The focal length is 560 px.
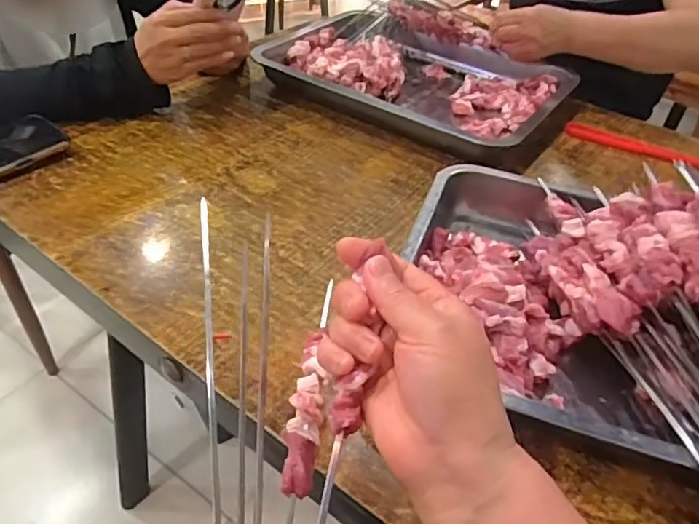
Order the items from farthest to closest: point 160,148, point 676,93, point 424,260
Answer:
point 676,93, point 160,148, point 424,260

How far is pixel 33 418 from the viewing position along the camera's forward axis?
3.980 feet

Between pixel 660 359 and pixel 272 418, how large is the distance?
0.912ft

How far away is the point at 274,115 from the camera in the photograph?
0.731m

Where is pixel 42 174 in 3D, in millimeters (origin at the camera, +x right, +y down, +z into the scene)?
(-330, -94, 596)

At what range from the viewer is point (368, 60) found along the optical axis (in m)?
0.793

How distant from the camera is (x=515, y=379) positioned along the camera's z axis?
0.407m

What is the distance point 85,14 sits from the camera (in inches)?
35.34

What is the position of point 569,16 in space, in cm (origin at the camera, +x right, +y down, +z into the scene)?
(29.3, -32.7, 76.0)

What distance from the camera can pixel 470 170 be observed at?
565 millimetres

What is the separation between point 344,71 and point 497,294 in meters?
0.462

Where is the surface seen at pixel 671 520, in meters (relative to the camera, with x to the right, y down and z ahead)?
(0.204, 0.164, 0.357)

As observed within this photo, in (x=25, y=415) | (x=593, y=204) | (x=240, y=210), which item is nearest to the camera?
(x=593, y=204)

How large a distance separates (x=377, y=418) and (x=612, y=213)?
12.21 inches

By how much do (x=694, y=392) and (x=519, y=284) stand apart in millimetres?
142

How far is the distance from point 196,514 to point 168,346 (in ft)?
2.464

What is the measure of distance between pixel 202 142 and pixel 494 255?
373 mm

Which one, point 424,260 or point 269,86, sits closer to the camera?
point 424,260

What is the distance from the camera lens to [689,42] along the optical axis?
0.784 meters

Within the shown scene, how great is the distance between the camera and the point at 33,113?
675mm

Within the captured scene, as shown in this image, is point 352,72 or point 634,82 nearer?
point 352,72

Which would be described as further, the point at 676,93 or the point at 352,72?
the point at 676,93

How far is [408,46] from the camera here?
0.911 metres
